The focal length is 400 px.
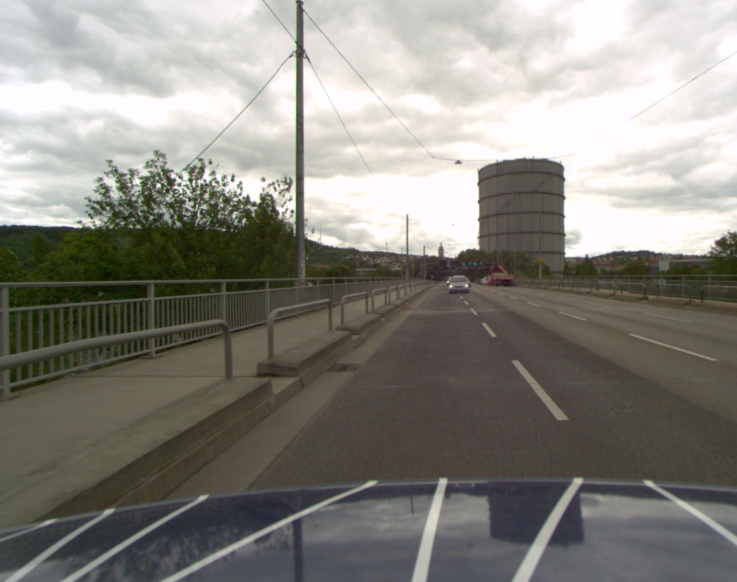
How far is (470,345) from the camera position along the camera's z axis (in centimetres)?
874

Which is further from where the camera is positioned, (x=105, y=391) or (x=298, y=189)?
(x=298, y=189)

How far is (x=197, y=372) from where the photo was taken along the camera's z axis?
23.4 ft

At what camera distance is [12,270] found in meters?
20.3

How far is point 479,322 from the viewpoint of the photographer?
1261 centimetres

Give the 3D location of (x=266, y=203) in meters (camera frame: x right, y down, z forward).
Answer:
(-3.93, -3.59, 17.33)

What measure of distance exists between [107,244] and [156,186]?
356 centimetres

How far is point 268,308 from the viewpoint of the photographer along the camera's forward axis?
1213cm

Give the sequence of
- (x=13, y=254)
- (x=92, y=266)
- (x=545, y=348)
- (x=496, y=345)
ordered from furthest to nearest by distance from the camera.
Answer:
1. (x=13, y=254)
2. (x=92, y=266)
3. (x=496, y=345)
4. (x=545, y=348)

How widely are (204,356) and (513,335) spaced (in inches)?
273

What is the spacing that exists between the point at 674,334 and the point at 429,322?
7.70 metres

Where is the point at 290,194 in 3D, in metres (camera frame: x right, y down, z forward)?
(-3.20, -4.22, 18.38)

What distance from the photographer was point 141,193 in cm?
1638

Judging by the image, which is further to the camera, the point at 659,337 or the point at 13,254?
the point at 13,254

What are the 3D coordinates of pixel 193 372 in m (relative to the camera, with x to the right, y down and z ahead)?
(-2.68, 1.30, 7.11)

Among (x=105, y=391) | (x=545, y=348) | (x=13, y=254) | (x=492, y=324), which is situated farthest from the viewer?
(x=13, y=254)

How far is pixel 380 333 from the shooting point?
39.1 feet

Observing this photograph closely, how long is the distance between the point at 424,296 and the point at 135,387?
26.6 meters

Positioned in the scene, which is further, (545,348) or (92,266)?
(92,266)

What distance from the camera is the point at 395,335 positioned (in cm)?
1151

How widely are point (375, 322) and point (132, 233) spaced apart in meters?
8.94

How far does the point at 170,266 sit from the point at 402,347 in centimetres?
955

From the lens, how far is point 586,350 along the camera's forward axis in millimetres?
7409
